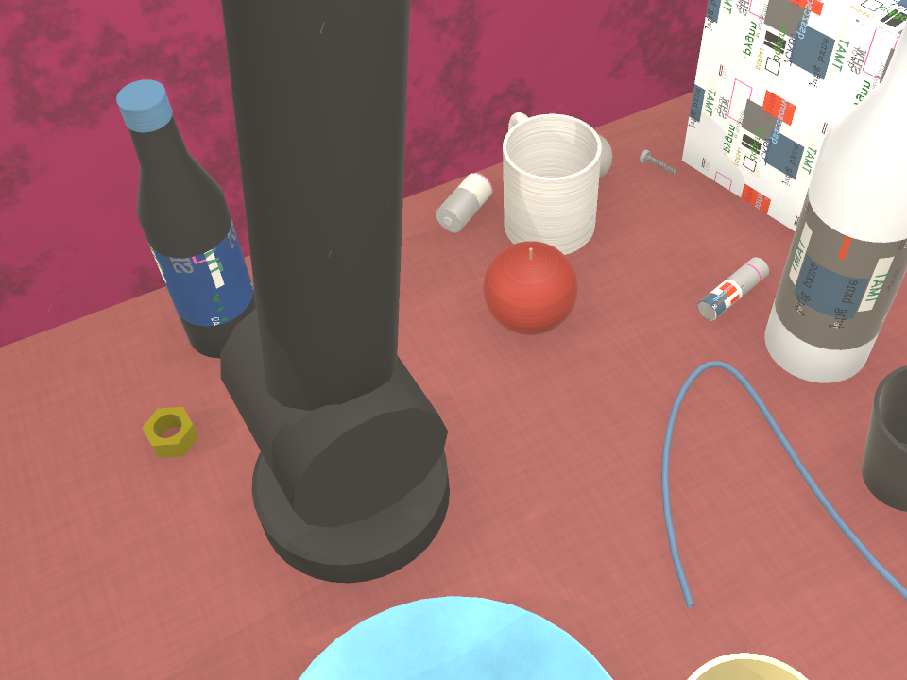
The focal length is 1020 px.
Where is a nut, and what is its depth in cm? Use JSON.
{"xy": [166, 422], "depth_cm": 75.1}
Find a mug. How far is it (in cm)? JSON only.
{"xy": [551, 199], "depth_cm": 79.1}
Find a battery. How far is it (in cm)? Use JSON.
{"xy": [464, 202], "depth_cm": 85.2}
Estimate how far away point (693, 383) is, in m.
0.76
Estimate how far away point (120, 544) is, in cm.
70.0
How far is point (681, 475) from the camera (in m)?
0.71
